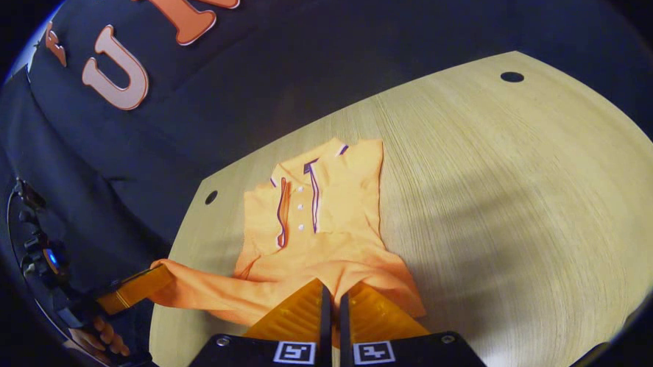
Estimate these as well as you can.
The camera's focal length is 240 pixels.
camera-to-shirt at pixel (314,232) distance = 328 mm.
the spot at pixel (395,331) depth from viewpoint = 83 mm.
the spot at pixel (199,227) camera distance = 518 mm.
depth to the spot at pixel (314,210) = 354 mm.
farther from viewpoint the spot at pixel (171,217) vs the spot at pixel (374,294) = The spot at pixel (171,217).
